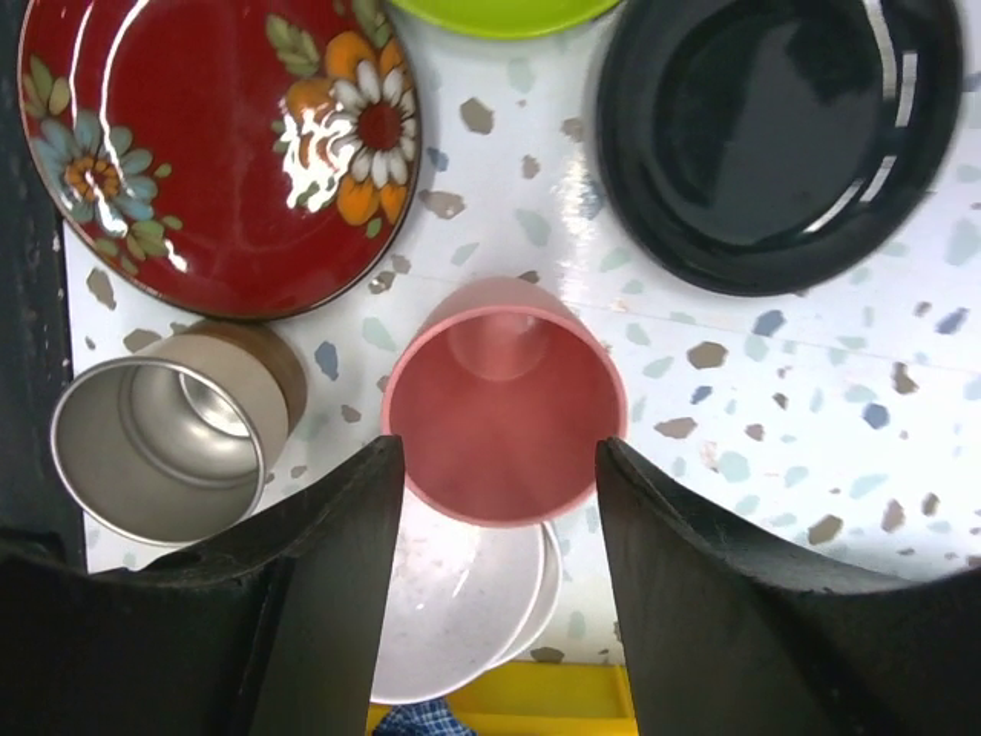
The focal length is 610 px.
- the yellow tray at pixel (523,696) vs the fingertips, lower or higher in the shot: Lower.
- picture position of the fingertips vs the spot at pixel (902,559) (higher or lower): Higher.
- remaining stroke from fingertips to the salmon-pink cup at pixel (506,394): 9.2 centimeters.
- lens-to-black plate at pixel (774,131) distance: 26.0 centimeters.
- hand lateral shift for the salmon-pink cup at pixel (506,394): 0.3 centimeters right.
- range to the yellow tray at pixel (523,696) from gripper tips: 23.9 centimeters.
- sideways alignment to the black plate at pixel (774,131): 12.0 centimeters right.
